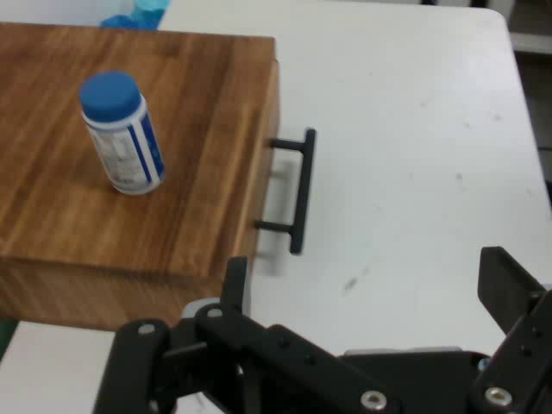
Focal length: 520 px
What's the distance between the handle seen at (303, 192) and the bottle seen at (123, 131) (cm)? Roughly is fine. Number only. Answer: 23
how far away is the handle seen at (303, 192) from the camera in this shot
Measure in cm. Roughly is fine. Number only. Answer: 58
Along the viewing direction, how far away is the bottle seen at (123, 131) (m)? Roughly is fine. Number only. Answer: 0.42
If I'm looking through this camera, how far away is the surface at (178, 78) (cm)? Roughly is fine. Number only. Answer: 59
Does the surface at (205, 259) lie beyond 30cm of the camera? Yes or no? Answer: yes
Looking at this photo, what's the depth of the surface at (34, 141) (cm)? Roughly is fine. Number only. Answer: 52
